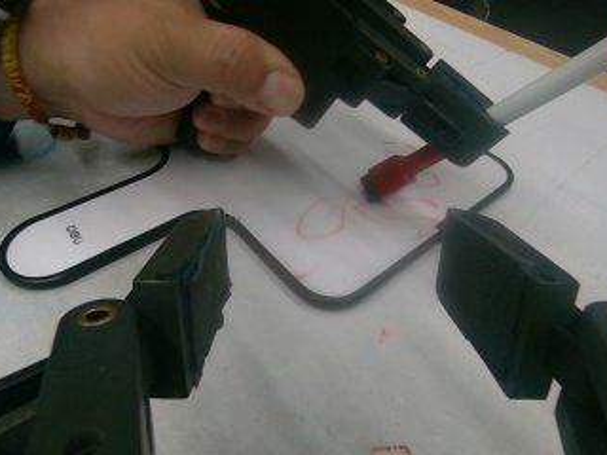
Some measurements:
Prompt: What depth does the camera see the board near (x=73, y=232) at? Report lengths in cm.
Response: ~18.6 cm

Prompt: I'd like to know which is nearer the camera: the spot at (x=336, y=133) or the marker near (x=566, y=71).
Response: The marker near (x=566, y=71)

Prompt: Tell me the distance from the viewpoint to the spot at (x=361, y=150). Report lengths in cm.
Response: ~24.7 cm

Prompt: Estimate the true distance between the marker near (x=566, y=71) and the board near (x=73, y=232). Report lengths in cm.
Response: ~21.3 cm

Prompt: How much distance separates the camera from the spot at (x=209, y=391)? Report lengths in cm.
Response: ~14.7 cm

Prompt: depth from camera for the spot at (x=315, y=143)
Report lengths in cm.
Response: ~24.9 cm

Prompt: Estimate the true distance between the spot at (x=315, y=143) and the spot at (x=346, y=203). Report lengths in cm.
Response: ~5.4 cm

